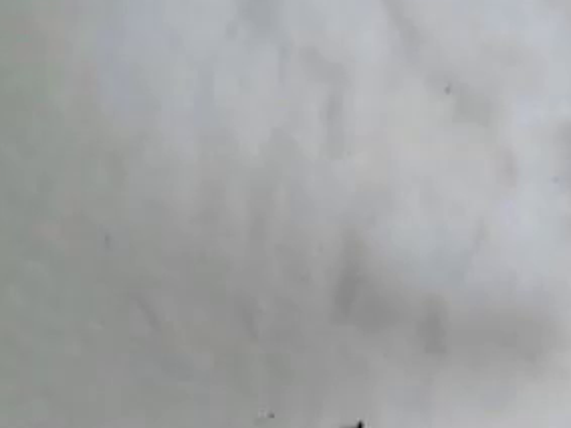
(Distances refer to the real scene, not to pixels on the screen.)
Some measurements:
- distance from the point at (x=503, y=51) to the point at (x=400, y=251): 3.8 cm
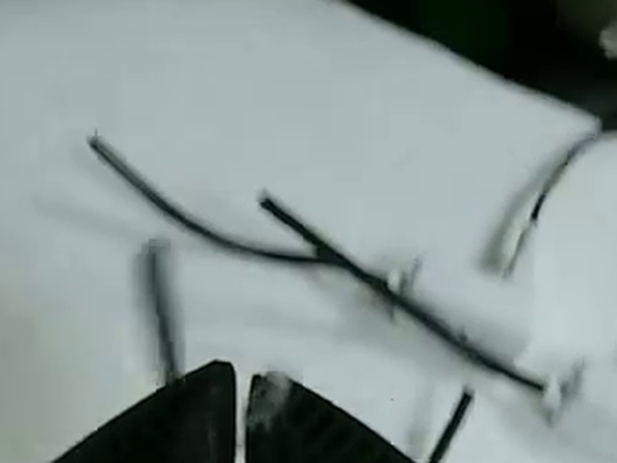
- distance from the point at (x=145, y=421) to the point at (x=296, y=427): 2.2 cm
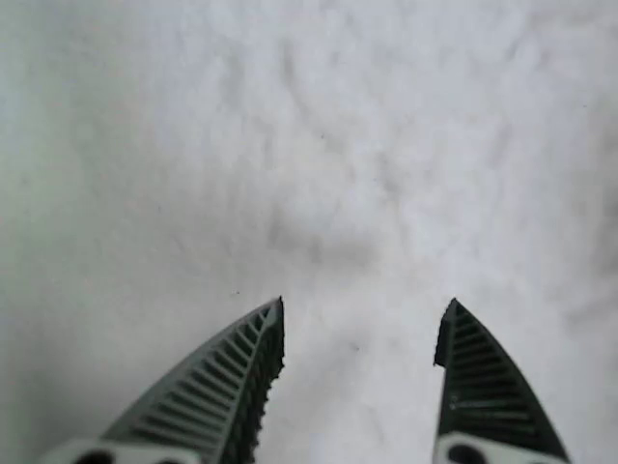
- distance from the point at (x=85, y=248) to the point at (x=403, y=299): 12.1 cm
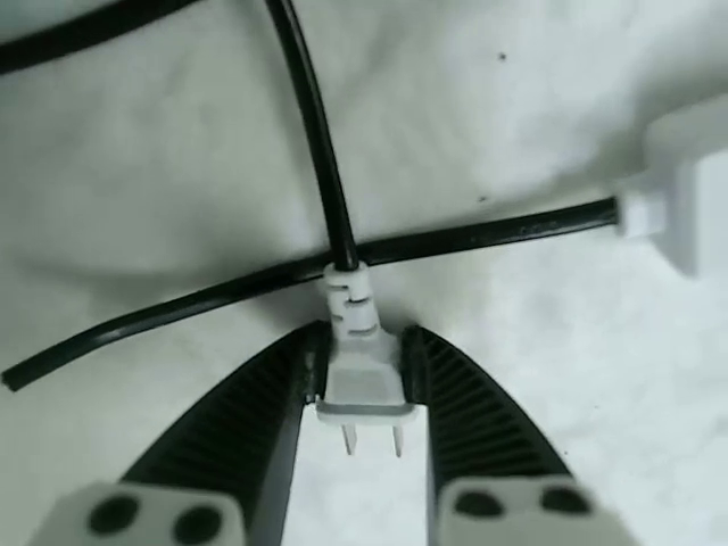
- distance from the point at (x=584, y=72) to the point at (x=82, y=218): 10.4 cm
